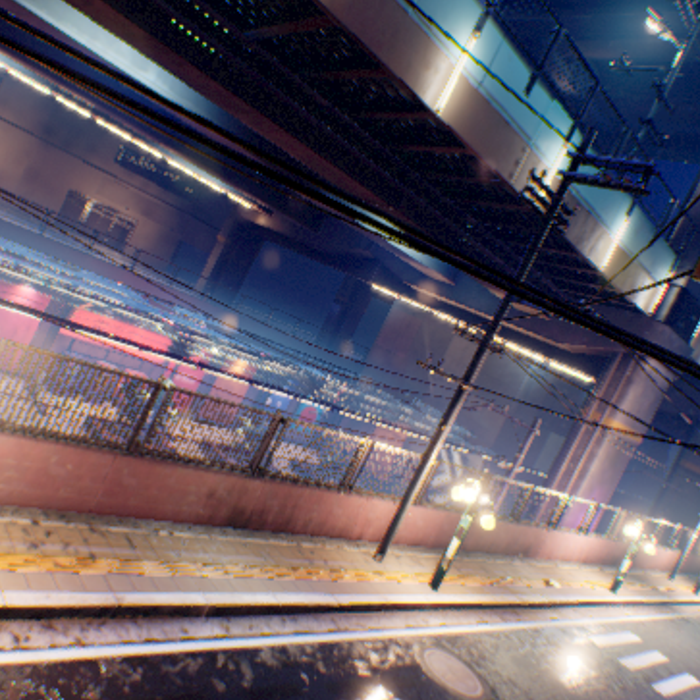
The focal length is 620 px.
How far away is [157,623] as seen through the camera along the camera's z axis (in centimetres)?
798

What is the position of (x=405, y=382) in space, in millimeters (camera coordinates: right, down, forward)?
(3799, 2139, 43928)

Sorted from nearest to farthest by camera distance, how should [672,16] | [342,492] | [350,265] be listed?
[342,492] → [672,16] → [350,265]

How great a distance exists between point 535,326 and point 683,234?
6691mm

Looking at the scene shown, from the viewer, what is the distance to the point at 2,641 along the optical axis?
6.42m

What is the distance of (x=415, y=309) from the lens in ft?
148

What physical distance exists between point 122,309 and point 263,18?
12.1 m

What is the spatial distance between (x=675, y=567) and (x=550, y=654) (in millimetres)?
17943

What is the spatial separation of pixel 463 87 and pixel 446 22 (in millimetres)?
1572

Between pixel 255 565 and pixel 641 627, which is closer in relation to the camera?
pixel 255 565

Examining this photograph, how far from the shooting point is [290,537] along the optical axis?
12.1 metres

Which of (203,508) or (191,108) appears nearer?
(203,508)

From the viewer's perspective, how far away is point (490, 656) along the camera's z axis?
12.2 m

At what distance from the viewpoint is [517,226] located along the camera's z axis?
20.0 meters

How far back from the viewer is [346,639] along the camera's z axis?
10058 mm

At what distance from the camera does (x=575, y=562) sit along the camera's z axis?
22.4 metres

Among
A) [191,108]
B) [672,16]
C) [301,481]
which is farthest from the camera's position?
[672,16]

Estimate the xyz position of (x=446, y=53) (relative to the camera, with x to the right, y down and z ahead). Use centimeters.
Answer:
(210, -661, 1339)

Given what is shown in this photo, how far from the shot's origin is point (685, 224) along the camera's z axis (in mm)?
24996

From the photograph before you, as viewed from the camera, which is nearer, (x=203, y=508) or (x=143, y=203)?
(x=203, y=508)

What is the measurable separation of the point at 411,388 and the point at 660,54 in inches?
968

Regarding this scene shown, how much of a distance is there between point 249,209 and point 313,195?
43.1 metres

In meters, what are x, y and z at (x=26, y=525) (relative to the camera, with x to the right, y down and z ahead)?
(-4.33, 2.31, 8.14)
